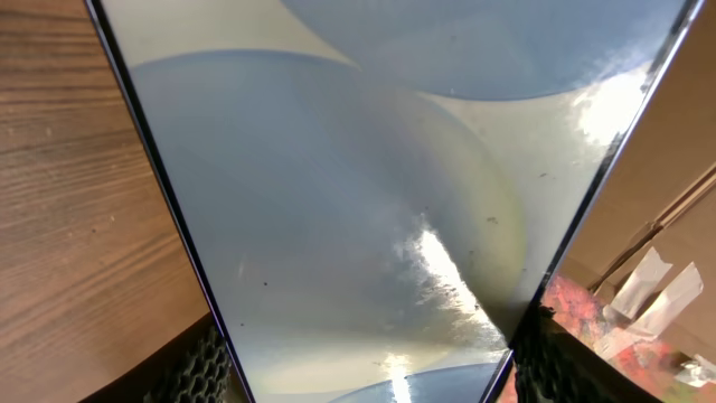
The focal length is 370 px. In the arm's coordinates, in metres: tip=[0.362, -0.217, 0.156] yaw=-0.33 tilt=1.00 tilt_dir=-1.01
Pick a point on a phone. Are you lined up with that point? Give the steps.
Phone: pixel (384, 138)
Spot straight below the gripper: (355, 330)
Offset right in the image ≈ 0.019 m
Offset up in the image ≈ 0.053 m
Image right, in the arm's axes = (cos(yaw), sin(yaw)) = (cos(-0.33), sin(-0.33)) = (0.946, -0.324)
Image up, in the arm's axes = (-sin(yaw), cos(yaw)) = (0.324, 0.946)
Move = offset right · image right + offset up · image up = 0.019 · (0.946, -0.324) + 0.053 · (0.324, 0.946) = (0.035, 0.044) m
Goal = tip + move = (0.362, -0.217) + (0.035, 0.044) = (0.397, -0.173) m
Length of the move = √(0.035² + 0.044²) = 0.056 m
Lined up (within 0.02 m)? 0.056 ≥ 0.02, so no
